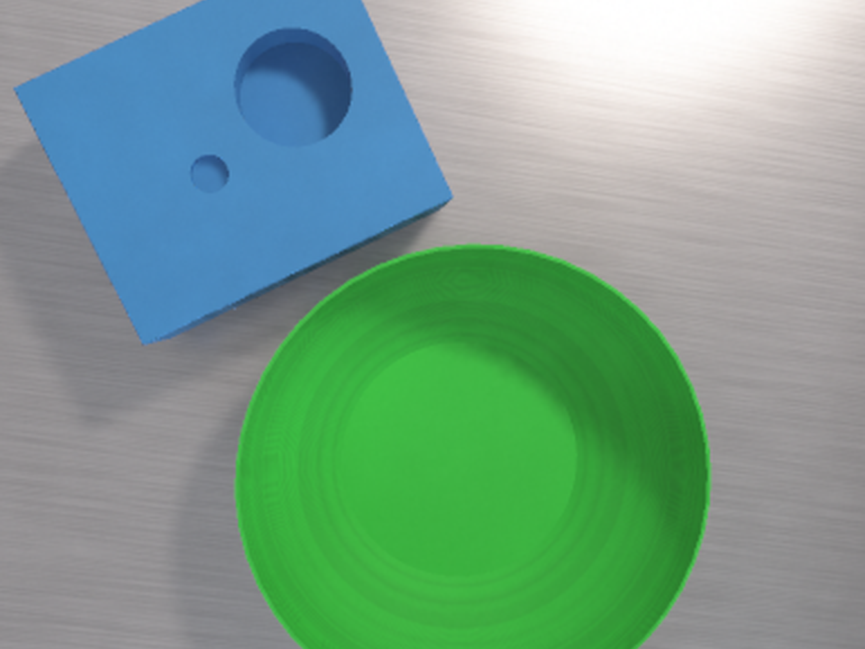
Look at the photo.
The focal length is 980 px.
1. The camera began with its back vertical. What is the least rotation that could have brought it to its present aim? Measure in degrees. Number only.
85
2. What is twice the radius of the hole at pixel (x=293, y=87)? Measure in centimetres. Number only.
4.9
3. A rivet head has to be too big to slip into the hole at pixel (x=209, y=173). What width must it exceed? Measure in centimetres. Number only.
1.6
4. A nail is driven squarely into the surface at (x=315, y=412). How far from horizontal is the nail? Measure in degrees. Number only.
47
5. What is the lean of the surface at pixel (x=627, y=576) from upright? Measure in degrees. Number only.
33
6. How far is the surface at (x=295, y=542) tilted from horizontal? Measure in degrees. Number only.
51
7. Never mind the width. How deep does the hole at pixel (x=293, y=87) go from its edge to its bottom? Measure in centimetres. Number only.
2.4
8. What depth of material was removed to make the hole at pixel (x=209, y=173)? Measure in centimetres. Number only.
0.5
